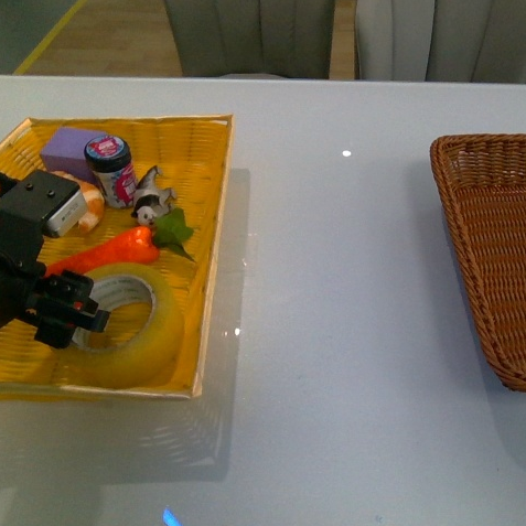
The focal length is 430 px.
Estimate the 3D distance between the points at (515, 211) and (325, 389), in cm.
33.4
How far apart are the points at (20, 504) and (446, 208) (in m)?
0.48
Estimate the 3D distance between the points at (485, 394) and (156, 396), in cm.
30.9
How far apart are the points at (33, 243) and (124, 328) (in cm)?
12.0
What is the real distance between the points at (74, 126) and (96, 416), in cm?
40.1
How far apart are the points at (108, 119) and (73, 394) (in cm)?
37.4
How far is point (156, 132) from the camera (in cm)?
60.7
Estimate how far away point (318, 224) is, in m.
0.57
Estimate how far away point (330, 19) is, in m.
1.13
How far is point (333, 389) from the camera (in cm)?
42.8
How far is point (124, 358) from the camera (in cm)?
38.0
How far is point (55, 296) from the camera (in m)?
0.34
